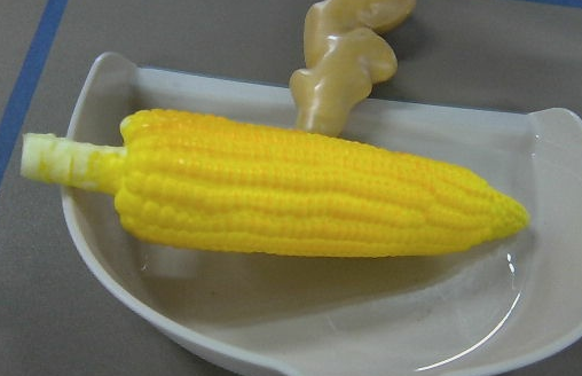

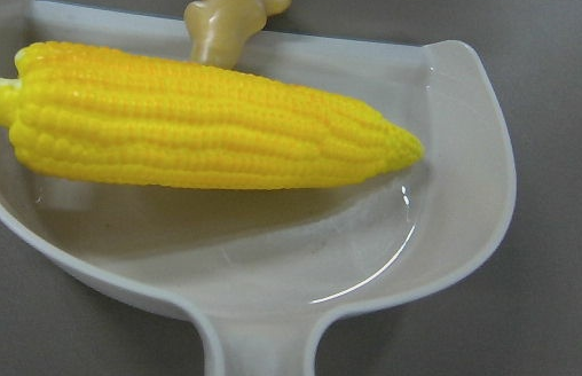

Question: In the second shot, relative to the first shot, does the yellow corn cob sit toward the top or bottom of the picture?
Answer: Top.

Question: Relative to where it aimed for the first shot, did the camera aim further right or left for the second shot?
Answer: Right.

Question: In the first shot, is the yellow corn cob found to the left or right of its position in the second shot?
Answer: Right.

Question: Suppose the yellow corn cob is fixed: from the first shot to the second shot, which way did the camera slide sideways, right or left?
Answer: Right.

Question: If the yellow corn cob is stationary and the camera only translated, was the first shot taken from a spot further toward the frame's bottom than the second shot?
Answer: No.

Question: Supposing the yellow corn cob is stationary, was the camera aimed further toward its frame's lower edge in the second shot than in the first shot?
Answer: Yes.

